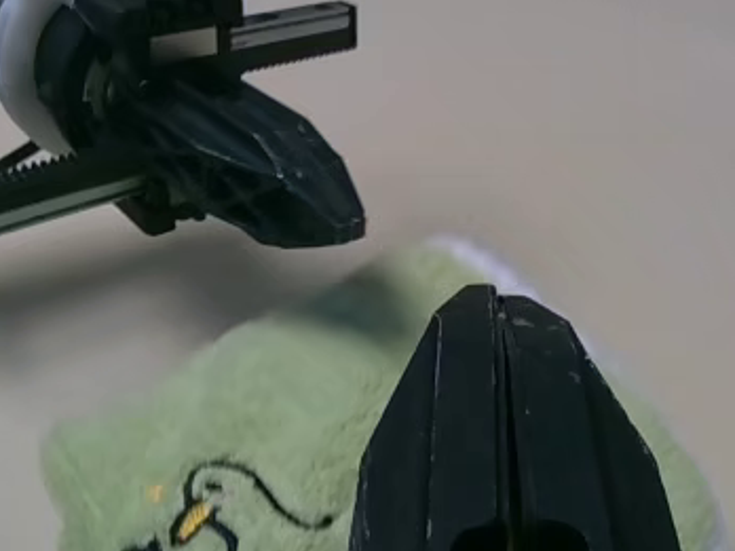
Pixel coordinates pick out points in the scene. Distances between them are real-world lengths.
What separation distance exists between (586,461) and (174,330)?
0.804ft

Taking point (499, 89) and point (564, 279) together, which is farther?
point (499, 89)

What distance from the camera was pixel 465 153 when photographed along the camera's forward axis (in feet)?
1.360

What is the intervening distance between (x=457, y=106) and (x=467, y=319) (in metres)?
0.362

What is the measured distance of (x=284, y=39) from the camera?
10.33 inches

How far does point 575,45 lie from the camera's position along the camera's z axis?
52.4 centimetres

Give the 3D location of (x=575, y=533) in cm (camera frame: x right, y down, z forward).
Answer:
(2.0, 2.4, 7.8)

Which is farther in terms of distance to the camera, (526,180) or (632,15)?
(632,15)

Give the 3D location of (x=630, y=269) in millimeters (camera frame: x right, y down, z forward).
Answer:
(105, -3, 327)

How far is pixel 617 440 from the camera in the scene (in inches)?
3.62

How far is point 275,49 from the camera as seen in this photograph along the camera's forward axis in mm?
263

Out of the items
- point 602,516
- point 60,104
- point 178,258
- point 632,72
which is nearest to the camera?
point 602,516

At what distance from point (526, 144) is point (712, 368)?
174mm

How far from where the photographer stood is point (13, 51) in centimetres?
24.6

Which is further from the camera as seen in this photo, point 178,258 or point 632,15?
point 632,15

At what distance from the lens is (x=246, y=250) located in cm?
35.4

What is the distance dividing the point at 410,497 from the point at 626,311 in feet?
0.786

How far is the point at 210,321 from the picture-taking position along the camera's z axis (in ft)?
1.036

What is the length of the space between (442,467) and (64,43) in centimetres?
19.8

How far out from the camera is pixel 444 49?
0.529 metres

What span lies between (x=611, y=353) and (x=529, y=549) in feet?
0.715

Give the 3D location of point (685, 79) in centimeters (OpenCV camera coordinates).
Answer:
(18.6, -11.5, 47.4)

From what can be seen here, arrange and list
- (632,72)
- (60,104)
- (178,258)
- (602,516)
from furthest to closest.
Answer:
(632,72) > (178,258) > (60,104) > (602,516)
